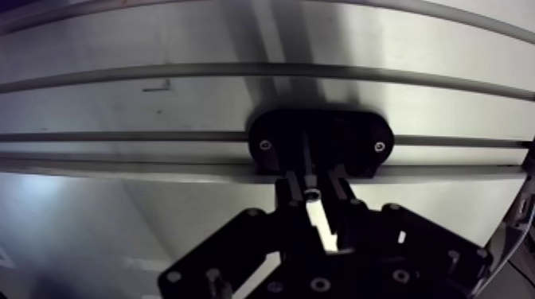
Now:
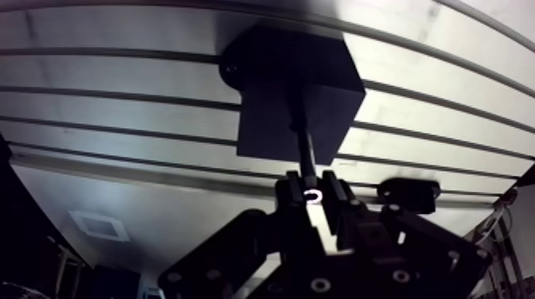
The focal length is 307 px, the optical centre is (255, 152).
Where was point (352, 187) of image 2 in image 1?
[199, 144]
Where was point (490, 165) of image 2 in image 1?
[475, 60]
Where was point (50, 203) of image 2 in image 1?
out of view
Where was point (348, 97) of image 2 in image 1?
out of view
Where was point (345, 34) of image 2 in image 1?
out of view
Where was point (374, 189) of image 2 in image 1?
[245, 145]
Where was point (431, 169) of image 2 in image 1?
[344, 79]
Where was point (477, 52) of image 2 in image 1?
out of view
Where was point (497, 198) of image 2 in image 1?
[526, 153]
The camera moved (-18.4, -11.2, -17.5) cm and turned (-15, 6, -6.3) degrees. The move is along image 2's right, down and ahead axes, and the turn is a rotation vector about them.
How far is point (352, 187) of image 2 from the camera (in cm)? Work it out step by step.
Match in image 1: (199, 144)
Lens distortion: small
With the camera's turn undone = (199, 144) rotated by (15, -6, 6.3) degrees = (167, 51)
Disparity in x = 167 - 352 = -185 px
Pixels from centre = 167 - 255 = -88 px
Depth = (focal length × move right - pixels from centre × move ahead) / disparity = (307 × (-18.4) - (-88) × (-17.5)) / (-185) = (-5648.8 - 1540) / (-185) = -7188.8 / (-185) = 38.9 cm
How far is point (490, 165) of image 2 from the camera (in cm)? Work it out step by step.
Match in image 1: (475, 60)
Lens distortion: too large to triangulate
Depth ≈ 34.2 cm
